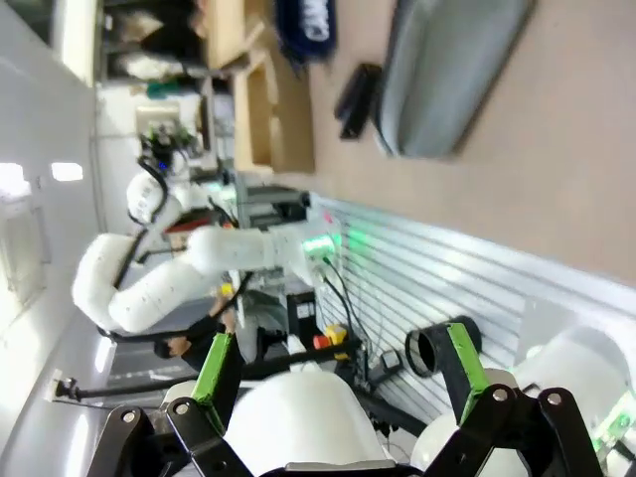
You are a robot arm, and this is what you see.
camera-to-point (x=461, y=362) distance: 0.112 metres
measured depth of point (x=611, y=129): 0.181 metres
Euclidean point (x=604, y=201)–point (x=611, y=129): 0.052 metres
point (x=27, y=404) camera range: 1.830 metres
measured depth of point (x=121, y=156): 5.081 metres
